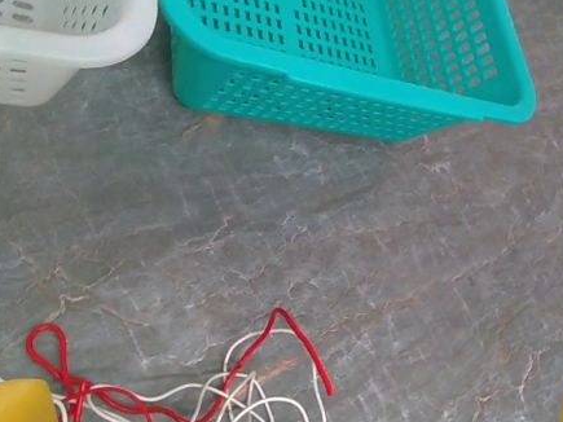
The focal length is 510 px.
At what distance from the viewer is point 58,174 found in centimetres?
29.0

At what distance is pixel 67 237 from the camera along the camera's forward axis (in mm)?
279

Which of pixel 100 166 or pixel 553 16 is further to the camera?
pixel 553 16

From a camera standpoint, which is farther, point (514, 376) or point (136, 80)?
point (514, 376)

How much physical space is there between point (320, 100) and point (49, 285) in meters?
0.187

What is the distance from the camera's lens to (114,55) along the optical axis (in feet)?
0.697

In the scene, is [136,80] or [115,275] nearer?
[115,275]

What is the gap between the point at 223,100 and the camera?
0.320 metres

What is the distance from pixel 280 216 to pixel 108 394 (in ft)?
0.496

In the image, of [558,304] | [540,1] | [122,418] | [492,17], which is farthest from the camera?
[540,1]

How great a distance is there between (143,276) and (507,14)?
1.046ft

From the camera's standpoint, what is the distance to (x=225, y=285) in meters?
0.310

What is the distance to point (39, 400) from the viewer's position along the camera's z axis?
0.300 feet

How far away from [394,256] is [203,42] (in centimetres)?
21.7

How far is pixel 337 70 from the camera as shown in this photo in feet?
0.881

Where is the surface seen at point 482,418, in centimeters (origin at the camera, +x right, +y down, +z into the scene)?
(14.5, 15.0, 35.9)

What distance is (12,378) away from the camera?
25.0cm

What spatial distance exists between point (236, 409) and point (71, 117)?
19.5cm

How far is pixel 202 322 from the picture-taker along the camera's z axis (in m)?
0.295

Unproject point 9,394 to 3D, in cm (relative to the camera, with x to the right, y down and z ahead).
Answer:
(-4.5, 3.0, 8.5)

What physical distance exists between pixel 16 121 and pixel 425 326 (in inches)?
11.70

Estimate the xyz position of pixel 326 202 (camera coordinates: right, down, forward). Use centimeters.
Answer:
(3.3, -0.6, 36.8)

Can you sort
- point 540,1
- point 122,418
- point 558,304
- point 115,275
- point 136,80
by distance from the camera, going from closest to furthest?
point 122,418
point 115,275
point 136,80
point 558,304
point 540,1
